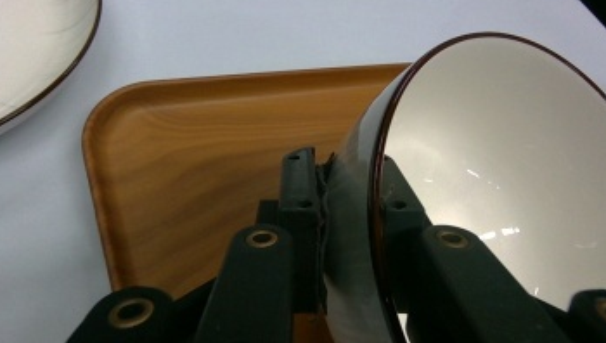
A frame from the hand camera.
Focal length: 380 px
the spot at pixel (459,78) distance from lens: 15.1cm
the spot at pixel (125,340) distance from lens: 5.3cm
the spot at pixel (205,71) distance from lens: 21.3cm
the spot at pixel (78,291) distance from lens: 14.1cm
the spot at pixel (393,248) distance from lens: 7.9cm
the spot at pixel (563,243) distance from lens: 16.7cm
